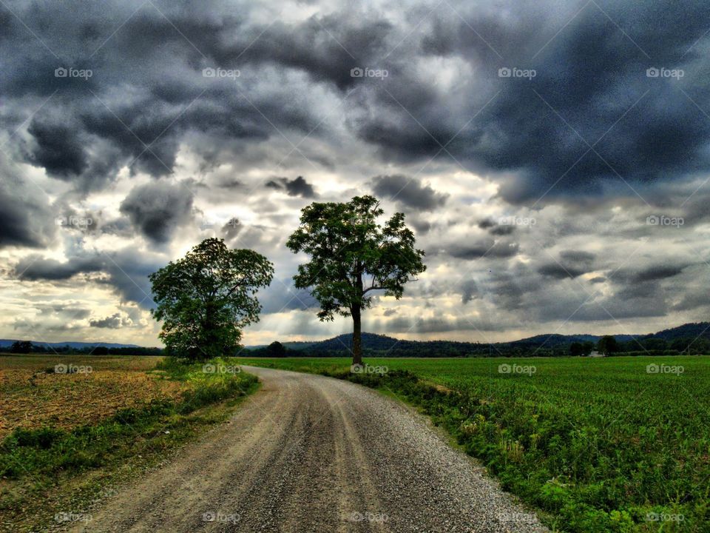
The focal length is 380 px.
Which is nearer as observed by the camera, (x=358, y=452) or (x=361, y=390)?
(x=358, y=452)

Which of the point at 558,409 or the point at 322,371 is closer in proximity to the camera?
the point at 558,409

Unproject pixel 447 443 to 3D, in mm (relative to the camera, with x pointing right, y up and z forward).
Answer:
(3023, -5768, 12344)

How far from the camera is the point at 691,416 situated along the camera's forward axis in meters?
15.9

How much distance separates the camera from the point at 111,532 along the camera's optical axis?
21.0 ft

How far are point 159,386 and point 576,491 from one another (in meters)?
20.9

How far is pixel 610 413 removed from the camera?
52.1 ft

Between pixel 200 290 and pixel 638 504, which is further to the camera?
pixel 200 290

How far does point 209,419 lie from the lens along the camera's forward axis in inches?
585

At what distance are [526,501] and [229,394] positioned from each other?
55.4ft

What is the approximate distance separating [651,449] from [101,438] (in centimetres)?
1665

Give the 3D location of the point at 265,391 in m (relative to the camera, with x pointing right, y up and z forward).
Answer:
(-5.42, -7.55, 22.84)

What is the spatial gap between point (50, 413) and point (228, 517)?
10.9 m

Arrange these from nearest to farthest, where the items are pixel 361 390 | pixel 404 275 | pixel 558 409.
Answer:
pixel 558 409 < pixel 361 390 < pixel 404 275

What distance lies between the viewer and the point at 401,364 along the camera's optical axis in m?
71.1

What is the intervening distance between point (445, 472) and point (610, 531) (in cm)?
371

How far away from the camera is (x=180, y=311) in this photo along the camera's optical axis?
25141 millimetres

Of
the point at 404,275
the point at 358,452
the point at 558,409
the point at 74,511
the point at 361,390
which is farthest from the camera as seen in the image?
the point at 404,275

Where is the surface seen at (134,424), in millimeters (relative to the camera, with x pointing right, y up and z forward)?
(-7571, -5415, 13000)

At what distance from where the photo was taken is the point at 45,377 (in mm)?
25828

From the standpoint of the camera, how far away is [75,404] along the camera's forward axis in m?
15.5

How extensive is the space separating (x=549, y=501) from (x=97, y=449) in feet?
37.6

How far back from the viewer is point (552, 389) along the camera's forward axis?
2495 cm
